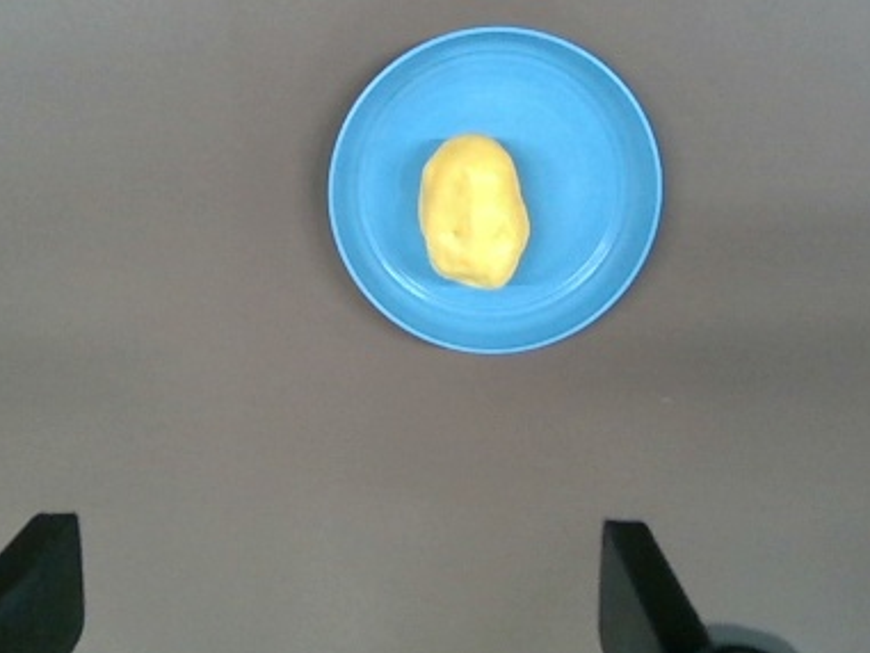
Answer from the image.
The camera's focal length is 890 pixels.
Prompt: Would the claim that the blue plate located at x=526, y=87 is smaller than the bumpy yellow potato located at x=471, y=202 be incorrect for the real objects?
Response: yes

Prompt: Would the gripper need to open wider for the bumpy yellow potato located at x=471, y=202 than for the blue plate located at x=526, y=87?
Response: no

